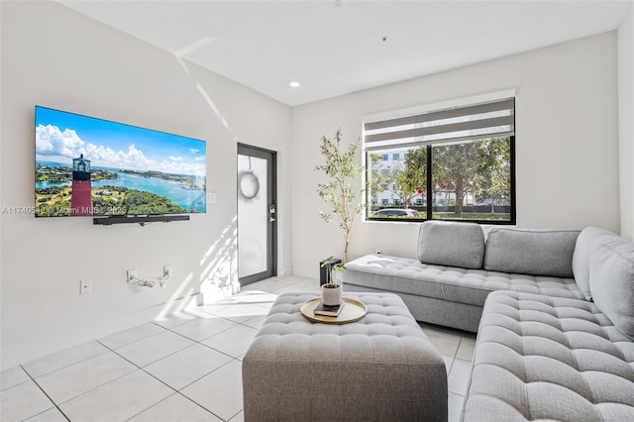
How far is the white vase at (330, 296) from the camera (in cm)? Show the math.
Endpoints: (331, 283), (331, 306)
Real size ≈ 14.9 cm
Size in the image = 306 - 283 = 23 px
Focal length ≈ 300 px
Distance = focal length * real size / size in the image = 300 * 14.9 / 23 = 194.3 cm
